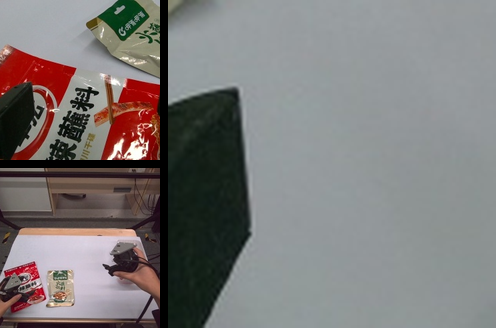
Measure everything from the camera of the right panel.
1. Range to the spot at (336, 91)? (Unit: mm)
321 millimetres, roughly.
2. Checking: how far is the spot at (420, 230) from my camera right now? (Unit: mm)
The depth is 303 millimetres.
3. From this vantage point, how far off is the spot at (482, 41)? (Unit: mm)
It's 344 millimetres away.
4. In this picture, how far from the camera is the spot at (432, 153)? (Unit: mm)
317 millimetres.
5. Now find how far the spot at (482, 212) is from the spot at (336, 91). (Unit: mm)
That's roughly 89 millimetres.
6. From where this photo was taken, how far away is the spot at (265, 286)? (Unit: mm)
It's about 285 millimetres away.
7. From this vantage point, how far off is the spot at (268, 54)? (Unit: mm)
322 millimetres, roughly.
